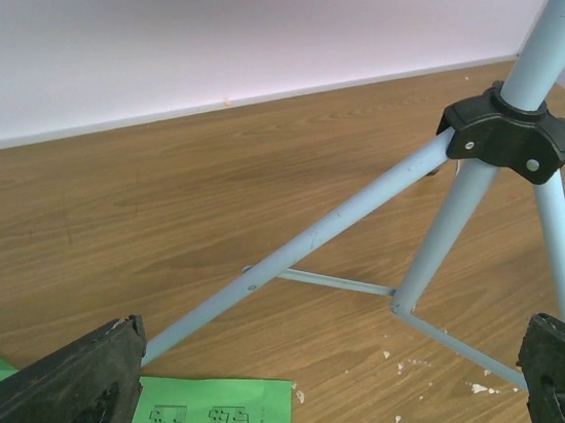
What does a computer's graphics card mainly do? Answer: Renders images for the display
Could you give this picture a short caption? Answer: Tubular stand on a wood-look surface
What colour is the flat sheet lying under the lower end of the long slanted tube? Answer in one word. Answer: Green
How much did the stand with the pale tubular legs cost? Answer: Can't tell from a photo.
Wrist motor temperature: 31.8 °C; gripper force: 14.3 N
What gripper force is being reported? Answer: 14.3 N
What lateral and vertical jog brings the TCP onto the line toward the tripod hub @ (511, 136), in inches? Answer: Right 3.4 inches / up 0.7 inches
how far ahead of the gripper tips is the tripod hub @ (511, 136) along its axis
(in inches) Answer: 4.4 inches
